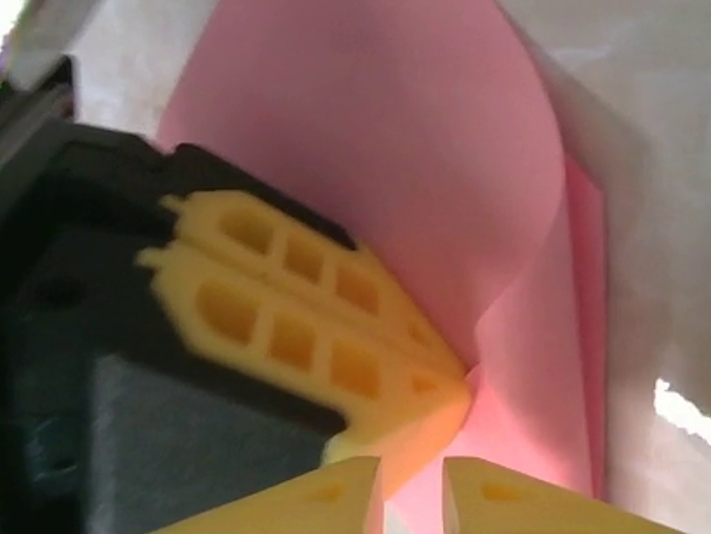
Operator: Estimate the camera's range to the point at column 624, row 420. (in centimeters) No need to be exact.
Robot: 10 centimeters.
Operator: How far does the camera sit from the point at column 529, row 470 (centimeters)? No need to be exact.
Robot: 12 centimeters.
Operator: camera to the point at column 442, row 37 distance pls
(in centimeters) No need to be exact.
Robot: 11 centimeters.
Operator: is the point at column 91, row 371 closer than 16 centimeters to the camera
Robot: Yes.
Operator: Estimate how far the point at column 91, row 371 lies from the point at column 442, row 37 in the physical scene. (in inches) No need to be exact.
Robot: 3 inches.
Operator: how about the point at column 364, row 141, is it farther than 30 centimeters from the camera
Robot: No.
